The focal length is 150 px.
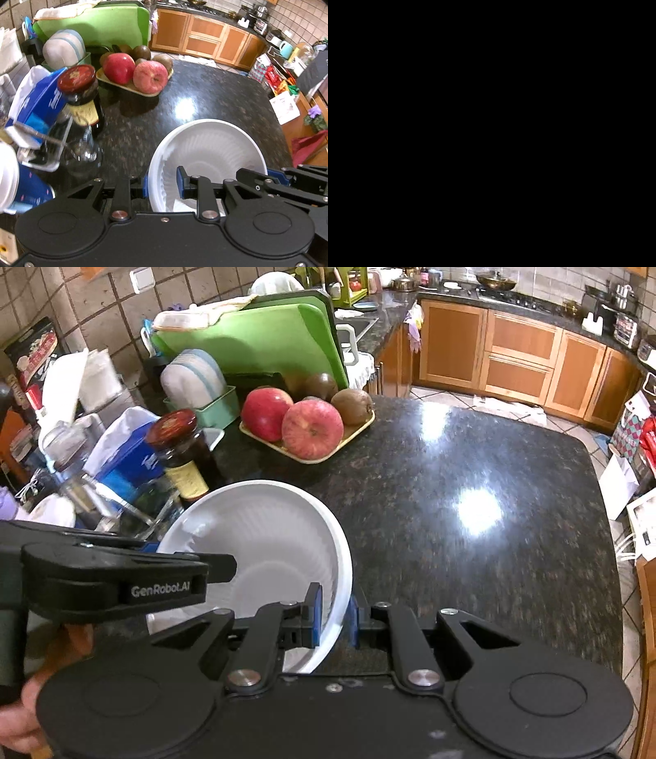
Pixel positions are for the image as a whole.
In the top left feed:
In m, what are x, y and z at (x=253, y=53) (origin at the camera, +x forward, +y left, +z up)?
(2.117, -1.561, 1.443)

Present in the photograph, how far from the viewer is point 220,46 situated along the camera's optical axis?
7.042ft

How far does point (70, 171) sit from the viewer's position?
0.23 m

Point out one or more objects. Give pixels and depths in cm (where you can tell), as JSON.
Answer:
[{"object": "white ribbed bowl", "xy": [207, 150], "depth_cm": 17.4}, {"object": "dark granite counter", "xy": [205, 98], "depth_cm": 40.1}, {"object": "red-lidded dark jar", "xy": [82, 92], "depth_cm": 19.9}, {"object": "blue packet", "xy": [39, 105], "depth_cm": 19.1}, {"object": "glass jar", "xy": [82, 143]}, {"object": "blue cup", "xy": [24, 191]}]

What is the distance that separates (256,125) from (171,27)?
2232 millimetres

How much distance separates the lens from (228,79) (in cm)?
47.7

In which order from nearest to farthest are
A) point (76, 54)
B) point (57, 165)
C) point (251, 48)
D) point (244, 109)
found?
point (57, 165), point (76, 54), point (244, 109), point (251, 48)

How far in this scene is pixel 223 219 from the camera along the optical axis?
2.22 inches

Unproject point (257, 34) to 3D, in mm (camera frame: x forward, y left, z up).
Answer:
(1733, -1470, 1617)

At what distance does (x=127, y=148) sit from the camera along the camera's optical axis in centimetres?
29.3

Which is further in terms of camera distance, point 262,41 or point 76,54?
point 262,41

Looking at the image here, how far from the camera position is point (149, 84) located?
1.048 ft

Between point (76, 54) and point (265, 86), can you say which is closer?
point (76, 54)

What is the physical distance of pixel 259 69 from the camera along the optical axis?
1.93 metres

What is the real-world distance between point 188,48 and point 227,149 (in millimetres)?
2544

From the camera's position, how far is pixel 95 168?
0.824 ft

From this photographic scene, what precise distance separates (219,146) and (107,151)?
0.684 feet

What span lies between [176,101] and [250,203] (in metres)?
0.34
